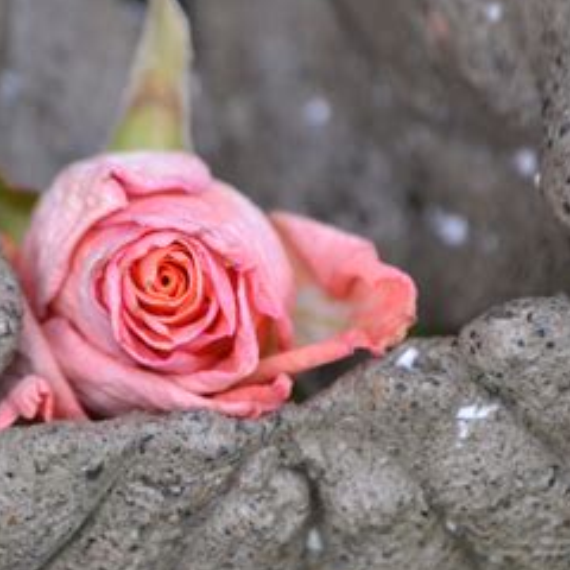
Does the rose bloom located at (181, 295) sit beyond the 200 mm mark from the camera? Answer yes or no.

yes

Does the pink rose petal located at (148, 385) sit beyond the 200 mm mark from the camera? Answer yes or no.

yes

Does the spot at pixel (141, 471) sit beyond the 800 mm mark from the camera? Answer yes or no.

no

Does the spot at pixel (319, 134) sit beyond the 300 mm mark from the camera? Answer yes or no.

yes

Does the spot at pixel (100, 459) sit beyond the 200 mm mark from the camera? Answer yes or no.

yes

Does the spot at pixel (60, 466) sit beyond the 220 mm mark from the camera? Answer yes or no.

yes

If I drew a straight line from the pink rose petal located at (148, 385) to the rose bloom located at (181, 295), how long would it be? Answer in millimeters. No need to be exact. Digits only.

14

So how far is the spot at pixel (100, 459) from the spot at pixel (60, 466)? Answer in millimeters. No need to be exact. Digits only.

5

